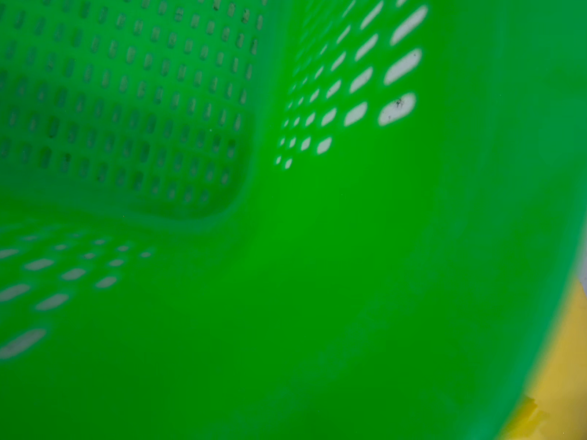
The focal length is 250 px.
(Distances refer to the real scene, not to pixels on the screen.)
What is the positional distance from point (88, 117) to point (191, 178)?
0.147 feet

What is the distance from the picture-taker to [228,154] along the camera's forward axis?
0.113 m

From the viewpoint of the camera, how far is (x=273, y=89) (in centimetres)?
11.4

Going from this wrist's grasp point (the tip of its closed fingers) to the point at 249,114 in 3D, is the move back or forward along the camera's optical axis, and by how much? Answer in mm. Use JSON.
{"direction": "forward", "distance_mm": 21}

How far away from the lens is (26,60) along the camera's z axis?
0.317 feet

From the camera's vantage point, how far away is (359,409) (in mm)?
36

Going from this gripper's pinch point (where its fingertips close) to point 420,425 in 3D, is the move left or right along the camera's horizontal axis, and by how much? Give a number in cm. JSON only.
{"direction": "right", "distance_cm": 1.6}

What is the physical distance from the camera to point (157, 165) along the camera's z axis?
0.350 ft

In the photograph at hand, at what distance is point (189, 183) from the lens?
110mm

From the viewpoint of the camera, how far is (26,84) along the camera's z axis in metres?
0.097

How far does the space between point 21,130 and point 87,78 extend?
30 millimetres

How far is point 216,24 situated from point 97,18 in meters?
0.047

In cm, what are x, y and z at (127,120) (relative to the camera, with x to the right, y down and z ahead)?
(-6.9, -3.9, 10.4)

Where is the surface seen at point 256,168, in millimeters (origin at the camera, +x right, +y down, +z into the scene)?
(-16, -21, 110)

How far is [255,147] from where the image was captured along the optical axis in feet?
0.372

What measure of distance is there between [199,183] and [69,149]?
5.0cm

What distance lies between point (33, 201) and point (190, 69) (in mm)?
79

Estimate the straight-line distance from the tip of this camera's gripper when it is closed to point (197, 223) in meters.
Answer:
0.066

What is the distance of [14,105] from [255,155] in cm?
9.2

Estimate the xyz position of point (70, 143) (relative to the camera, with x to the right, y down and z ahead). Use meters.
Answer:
(-0.089, -0.029, 0.100)

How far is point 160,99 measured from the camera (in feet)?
0.352

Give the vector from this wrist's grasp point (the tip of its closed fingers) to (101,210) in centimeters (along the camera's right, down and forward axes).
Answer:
(-7.9, -5.3, 0.7)
